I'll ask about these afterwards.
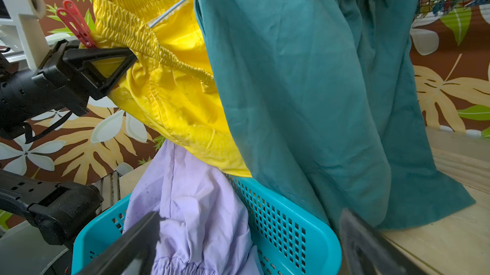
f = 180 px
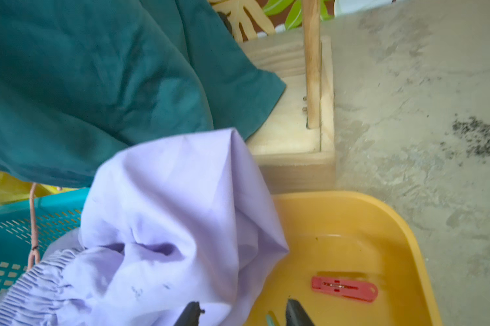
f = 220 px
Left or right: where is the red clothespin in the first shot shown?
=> left
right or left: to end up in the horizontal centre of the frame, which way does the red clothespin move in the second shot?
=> left
